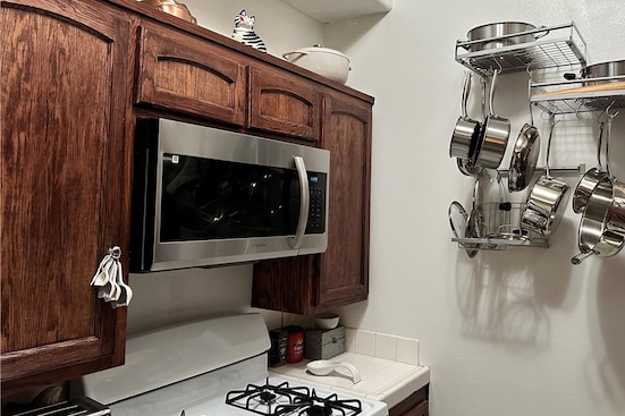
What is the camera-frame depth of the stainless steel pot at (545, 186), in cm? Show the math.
Edges: (554, 116), (521, 230)
Physical span across the view ≈ 40.0 cm
Span in the image = √((554 − 521)² + (230 − 116)²) = 119 px
Focal length ≈ 510 px
Distance from the camera = focal length × physical span ÷ span in the image = 510 × 40.0 ÷ 119 = 171.4 cm
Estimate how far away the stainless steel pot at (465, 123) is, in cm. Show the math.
Edges: (472, 75), (453, 158)
Physical span across the view ≈ 30.7 cm
Span in the image = √((472 − 453)² + (158 − 75)²) = 85 px
Distance from the camera = focal length × physical span ÷ span in the image = 510 × 30.7 ÷ 85 = 184.2 cm
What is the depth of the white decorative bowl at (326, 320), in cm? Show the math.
Edges: (315, 321), (340, 321)
Physical span across the view ≈ 10.8 cm
Span in the image = 340 − 315 = 25 px
Distance from the camera = focal length × physical span ÷ span in the image = 510 × 10.8 ÷ 25 = 220.3 cm
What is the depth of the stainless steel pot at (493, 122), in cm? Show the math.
Edges: (497, 70), (477, 167)
Physical span across the view ≈ 35.2 cm
Span in the image = √((497 − 477)² + (167 − 70)²) = 99 px
Distance from the camera = focal length × physical span ÷ span in the image = 510 × 35.2 ÷ 99 = 181.3 cm
